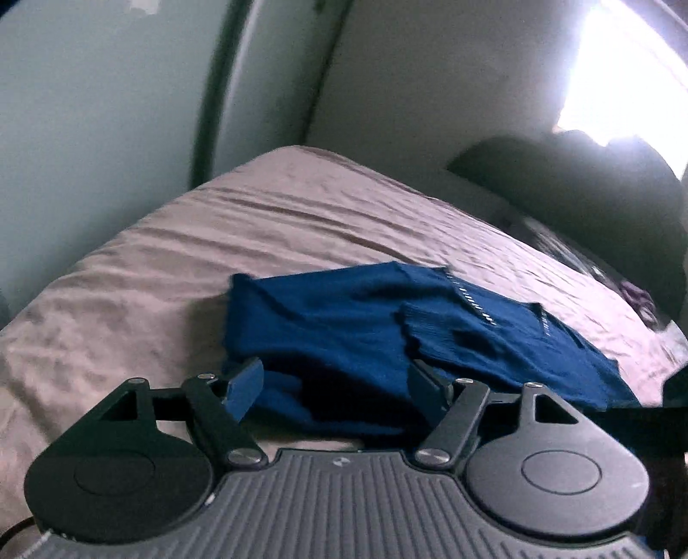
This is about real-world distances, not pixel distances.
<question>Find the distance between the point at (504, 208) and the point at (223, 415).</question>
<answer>1714 mm</answer>
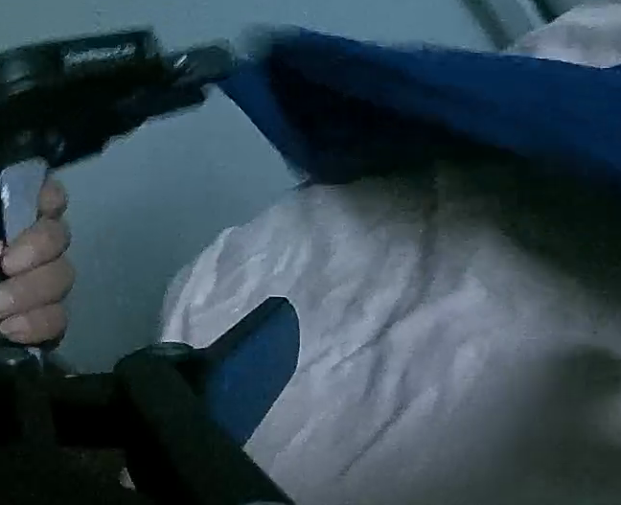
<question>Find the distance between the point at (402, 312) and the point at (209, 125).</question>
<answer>489 mm</answer>
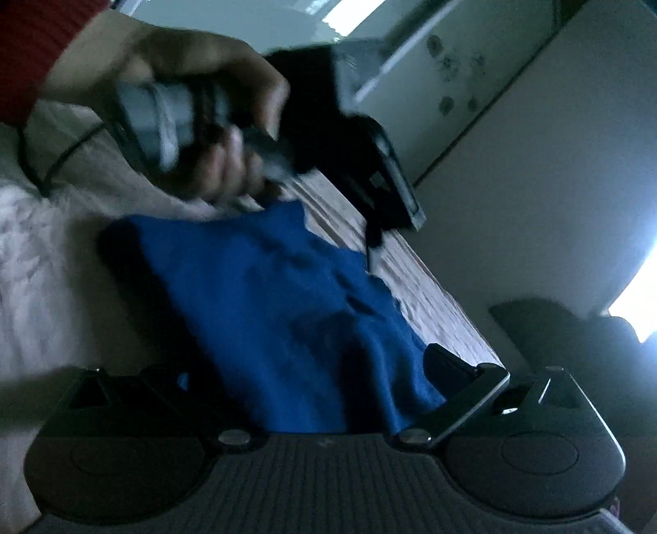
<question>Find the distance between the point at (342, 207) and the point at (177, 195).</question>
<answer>409 mm</answer>
